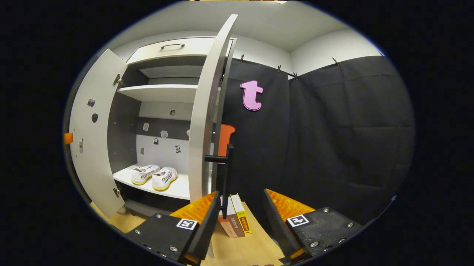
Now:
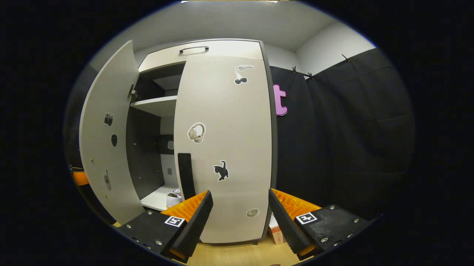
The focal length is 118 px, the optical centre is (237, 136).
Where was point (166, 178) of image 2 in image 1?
[138, 157]
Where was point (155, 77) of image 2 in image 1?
[141, 67]
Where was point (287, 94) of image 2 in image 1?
[264, 91]
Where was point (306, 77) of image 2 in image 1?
[290, 77]
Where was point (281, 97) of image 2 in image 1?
[257, 93]
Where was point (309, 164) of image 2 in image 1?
[276, 161]
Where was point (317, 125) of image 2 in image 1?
[291, 124]
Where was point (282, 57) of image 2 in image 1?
[274, 56]
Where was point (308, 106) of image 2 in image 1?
[284, 105]
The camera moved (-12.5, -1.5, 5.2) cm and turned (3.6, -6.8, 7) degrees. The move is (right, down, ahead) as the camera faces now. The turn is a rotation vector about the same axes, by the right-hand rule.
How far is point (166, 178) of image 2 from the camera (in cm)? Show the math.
Same point in image 1: (138, 157)
Lens distortion: too large to triangulate
Depth ≈ 55.7 cm
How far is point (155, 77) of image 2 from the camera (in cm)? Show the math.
Same point in image 1: (141, 67)
Lens distortion: too large to triangulate
Depth ≈ 38.2 cm
